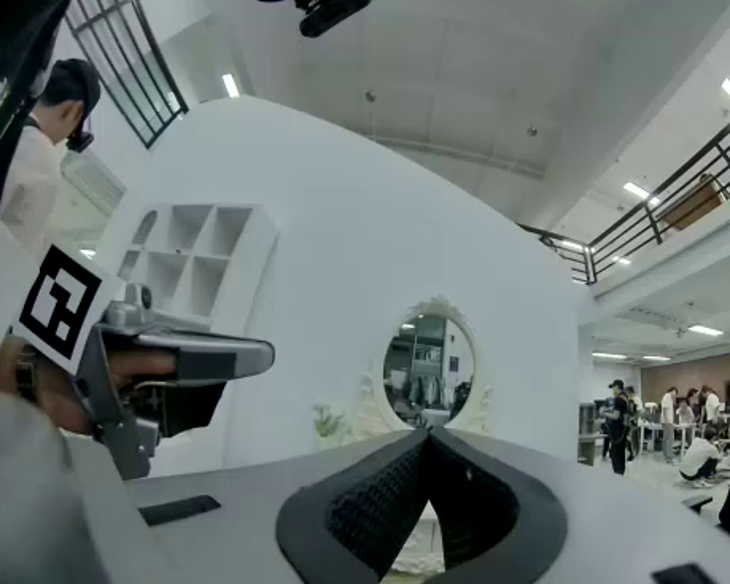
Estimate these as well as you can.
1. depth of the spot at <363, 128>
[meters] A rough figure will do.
Approximately 4.45 m.
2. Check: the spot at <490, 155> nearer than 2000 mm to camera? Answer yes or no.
No.
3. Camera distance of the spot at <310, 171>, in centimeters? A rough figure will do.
Approximately 158 cm.
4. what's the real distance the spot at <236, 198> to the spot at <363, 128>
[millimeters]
Approximately 4014 mm.
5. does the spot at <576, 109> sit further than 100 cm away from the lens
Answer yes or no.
Yes.
